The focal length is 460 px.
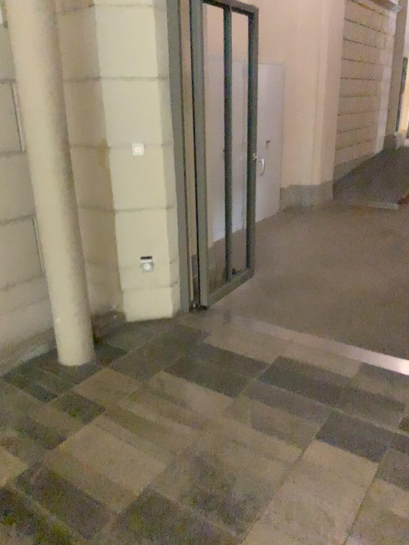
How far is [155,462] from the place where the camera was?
2.01 m

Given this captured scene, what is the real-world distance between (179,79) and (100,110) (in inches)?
21.3

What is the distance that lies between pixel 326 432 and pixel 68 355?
4.99 ft

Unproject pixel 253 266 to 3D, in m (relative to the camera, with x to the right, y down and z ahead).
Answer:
(0.46, -0.05, 4.36)

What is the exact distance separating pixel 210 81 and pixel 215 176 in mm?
1124

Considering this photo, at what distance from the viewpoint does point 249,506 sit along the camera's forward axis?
1772 mm

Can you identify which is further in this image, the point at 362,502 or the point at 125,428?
the point at 125,428

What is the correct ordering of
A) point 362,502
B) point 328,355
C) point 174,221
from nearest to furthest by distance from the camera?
point 362,502 → point 328,355 → point 174,221

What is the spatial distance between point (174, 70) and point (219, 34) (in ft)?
6.43

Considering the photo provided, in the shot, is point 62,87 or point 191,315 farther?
point 191,315

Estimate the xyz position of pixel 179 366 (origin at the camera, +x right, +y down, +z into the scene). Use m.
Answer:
(-0.16, 0.57, 2.74)

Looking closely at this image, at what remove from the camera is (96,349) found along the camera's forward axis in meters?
2.93

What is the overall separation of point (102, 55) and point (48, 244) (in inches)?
45.9

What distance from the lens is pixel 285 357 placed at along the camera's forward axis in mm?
2797

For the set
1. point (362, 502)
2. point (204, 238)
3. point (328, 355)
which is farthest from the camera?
point (204, 238)

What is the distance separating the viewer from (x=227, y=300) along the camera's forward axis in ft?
12.0

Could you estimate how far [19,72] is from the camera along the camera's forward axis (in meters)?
2.26

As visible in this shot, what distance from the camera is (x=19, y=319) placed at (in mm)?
2936

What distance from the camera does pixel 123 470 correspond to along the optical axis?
1.97 metres

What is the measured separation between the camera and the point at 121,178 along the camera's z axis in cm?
293

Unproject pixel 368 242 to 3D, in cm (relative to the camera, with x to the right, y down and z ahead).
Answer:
(175, -30, 490)

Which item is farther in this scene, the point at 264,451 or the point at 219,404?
the point at 219,404

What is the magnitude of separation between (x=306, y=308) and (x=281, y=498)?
1.82 m
